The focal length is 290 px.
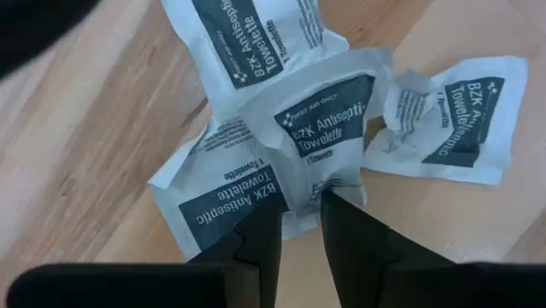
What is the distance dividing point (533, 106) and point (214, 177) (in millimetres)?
124

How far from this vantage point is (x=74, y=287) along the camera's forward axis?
0.035m

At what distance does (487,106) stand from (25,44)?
0.549 ft

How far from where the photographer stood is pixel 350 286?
0.076 metres

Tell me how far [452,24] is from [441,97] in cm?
2.8

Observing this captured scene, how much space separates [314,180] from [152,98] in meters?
0.066

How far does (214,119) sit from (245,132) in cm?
1.2

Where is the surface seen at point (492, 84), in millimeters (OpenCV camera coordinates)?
(79, -25, 101)

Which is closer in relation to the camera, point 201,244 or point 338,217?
point 338,217

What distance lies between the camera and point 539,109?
108 mm

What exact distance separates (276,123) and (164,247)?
6.5cm

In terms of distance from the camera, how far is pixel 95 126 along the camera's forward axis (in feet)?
0.348

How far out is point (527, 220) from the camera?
0.112 meters

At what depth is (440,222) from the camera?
0.367 feet

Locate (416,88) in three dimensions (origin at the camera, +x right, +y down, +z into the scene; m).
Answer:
(0.051, -0.023, 0.102)

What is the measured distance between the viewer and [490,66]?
10.0 centimetres

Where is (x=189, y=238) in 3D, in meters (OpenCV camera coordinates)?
(-0.031, 0.032, 0.108)

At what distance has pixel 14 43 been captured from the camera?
103 millimetres

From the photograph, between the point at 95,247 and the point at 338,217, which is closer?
the point at 338,217

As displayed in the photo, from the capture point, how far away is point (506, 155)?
4.07 inches

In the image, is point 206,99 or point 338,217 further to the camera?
point 206,99
